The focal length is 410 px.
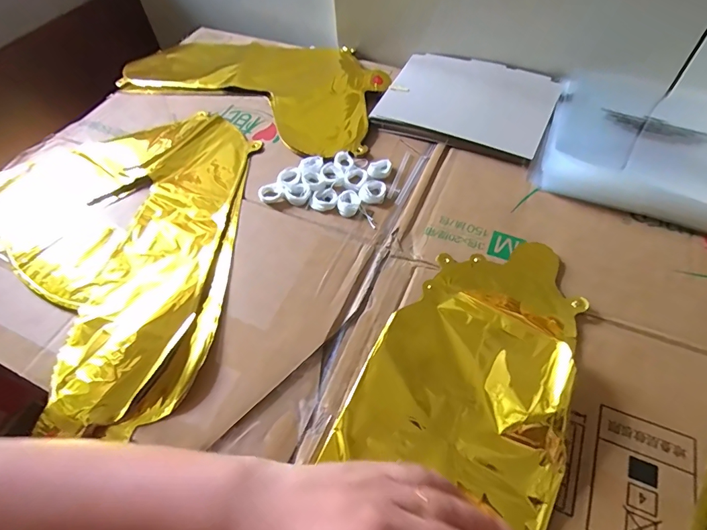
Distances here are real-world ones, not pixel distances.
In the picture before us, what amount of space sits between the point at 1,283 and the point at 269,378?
1.025 ft

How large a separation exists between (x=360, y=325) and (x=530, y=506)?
182mm

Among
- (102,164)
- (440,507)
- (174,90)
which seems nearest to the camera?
(440,507)

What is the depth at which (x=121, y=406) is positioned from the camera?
0.326 meters

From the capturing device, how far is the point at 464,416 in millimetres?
315

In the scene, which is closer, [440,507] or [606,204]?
[440,507]

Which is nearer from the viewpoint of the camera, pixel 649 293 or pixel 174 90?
pixel 649 293

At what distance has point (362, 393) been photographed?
0.326 meters

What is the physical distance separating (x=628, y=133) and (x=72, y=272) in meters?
0.628

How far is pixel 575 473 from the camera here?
29.5 cm

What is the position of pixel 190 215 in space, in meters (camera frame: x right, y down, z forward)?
(-0.180, -0.055, 0.452)

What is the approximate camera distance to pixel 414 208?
1.466 ft

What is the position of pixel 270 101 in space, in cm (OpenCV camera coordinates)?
(-11.6, -23.0, 57.6)

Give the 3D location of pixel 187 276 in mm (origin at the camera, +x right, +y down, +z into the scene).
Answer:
(-161, 12, 399)

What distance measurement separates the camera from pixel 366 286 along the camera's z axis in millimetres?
392

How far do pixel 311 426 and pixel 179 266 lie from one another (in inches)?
8.07

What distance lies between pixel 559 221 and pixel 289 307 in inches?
11.45

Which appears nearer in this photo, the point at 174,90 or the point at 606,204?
the point at 606,204

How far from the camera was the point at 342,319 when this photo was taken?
37.4 centimetres

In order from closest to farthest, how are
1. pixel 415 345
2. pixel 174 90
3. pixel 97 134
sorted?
pixel 415 345
pixel 97 134
pixel 174 90

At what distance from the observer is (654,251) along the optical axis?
0.402m

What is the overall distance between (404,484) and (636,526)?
173mm

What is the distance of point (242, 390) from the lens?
337 millimetres
